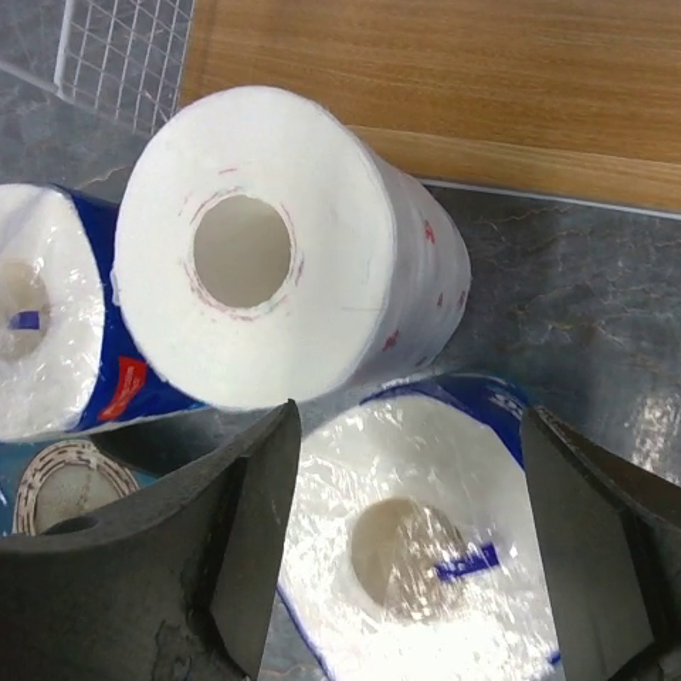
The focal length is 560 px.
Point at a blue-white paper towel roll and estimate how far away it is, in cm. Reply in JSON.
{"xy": [56, 365], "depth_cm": 21.2}
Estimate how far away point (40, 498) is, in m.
0.352
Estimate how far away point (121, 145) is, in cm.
34.1
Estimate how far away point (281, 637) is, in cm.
31.6
